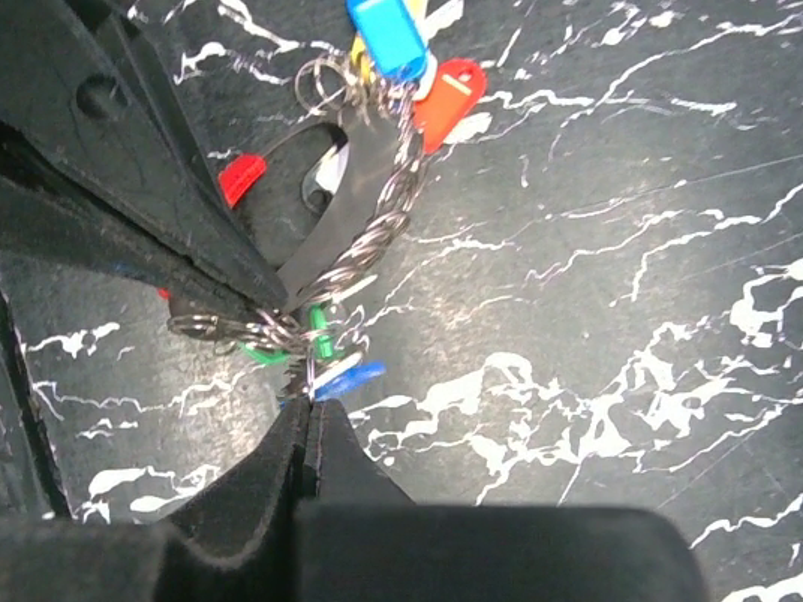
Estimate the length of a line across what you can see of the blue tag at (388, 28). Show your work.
Real size: about 1.9 cm
Edges: (365, 39), (411, 18)
Size in pixels = sqrt((411 - 365)^2 + (39 - 18)^2) = 51 px
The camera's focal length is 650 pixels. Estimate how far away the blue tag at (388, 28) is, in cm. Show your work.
Distance = focal length * real size / size in pixels = 650 * 1.9 / 51 = 24.2 cm
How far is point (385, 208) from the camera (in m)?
0.200
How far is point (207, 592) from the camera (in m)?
0.045
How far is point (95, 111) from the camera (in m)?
0.112
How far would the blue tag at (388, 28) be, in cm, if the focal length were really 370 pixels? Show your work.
Distance = focal length * real size / size in pixels = 370 * 1.9 / 51 = 13.8 cm
